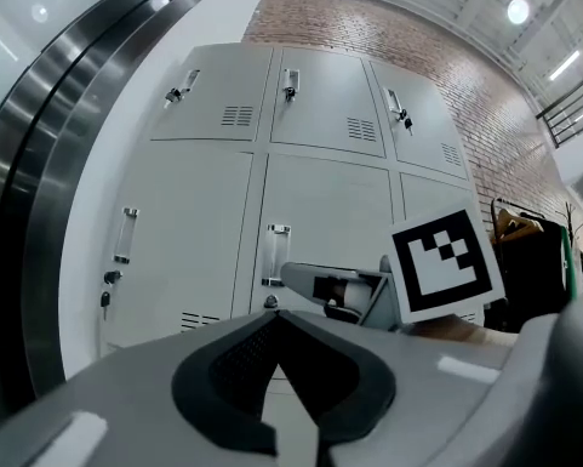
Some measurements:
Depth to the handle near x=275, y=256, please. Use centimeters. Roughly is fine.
31 centimeters.
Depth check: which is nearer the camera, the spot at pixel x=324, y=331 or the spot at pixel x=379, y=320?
The spot at pixel x=324, y=331.
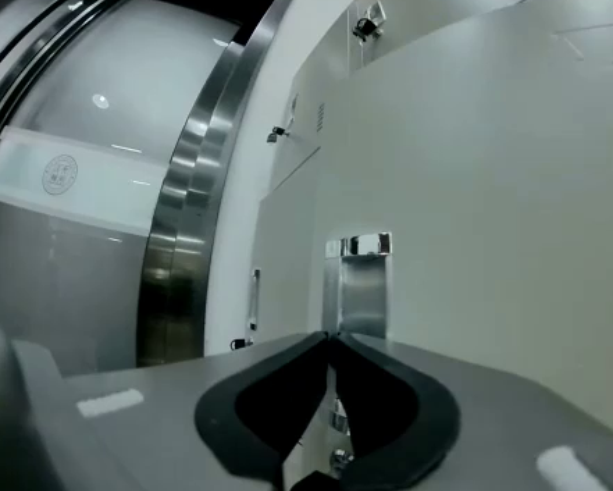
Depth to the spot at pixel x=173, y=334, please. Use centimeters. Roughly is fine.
36 centimeters.
